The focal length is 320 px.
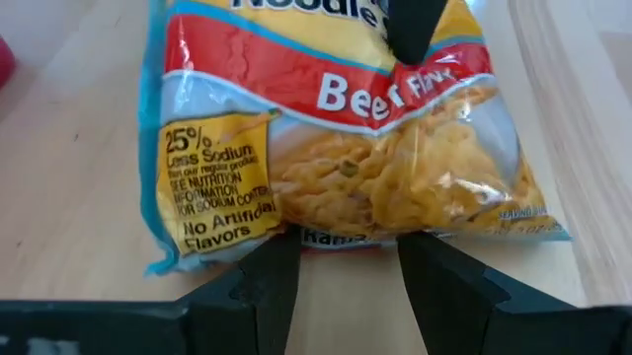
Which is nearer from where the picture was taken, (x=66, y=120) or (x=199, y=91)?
(x=199, y=91)

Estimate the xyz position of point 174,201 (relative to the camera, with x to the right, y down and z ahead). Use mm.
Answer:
(-40, 6, 88)

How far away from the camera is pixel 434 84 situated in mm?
95

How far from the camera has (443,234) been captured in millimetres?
101

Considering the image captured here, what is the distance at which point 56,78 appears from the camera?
15.3cm

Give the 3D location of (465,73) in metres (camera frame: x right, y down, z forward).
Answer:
(0.045, -0.033, 0.098)

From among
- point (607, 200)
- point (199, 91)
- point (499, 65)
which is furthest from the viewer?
point (499, 65)

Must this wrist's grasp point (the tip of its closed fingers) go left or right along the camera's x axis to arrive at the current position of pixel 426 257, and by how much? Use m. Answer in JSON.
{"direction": "right", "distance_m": 0.018}

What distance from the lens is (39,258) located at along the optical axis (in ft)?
0.365

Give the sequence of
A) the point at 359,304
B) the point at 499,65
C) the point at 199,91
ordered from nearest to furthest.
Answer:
the point at 199,91
the point at 359,304
the point at 499,65

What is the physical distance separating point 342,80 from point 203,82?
1.47 inches

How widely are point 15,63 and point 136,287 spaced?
0.136 metres

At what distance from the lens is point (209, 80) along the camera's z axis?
0.085 m

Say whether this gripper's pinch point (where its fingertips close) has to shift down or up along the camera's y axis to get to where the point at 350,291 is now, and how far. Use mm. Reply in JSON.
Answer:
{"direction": "down", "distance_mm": 19}

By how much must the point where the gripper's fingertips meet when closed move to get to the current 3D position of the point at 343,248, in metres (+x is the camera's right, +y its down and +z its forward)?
(-0.002, 0.005, 0.003)

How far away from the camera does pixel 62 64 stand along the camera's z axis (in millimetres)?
158

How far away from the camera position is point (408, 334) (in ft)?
0.339

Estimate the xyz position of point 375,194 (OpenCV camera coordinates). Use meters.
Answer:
(0.016, 0.004, 0.089)

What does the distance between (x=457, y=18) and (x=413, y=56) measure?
0.026 meters

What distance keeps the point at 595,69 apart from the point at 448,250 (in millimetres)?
162

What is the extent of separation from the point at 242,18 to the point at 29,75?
0.448 feet

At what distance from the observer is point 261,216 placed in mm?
91

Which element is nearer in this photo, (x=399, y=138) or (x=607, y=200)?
(x=399, y=138)

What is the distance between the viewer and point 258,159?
8.7cm

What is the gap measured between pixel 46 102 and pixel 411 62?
0.528 feet

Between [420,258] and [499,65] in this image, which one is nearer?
[420,258]

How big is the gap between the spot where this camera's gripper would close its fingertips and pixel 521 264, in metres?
0.065
